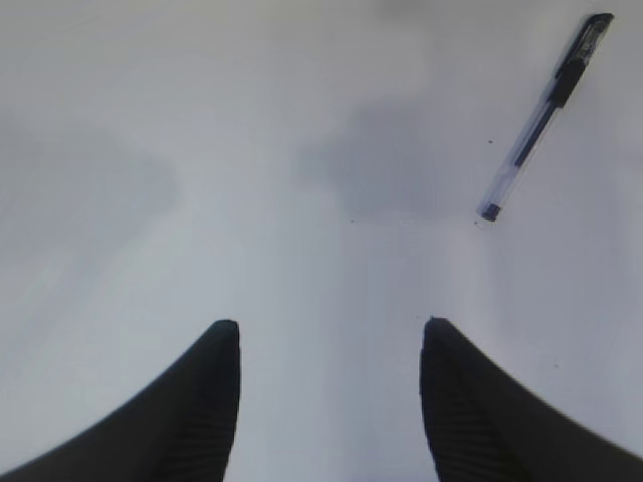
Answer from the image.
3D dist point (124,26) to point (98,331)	0.168 meters
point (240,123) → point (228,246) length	0.071 meters
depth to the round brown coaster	No round brown coaster in view
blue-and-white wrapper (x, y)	Blue-and-white wrapper not visible
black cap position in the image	(586,45)
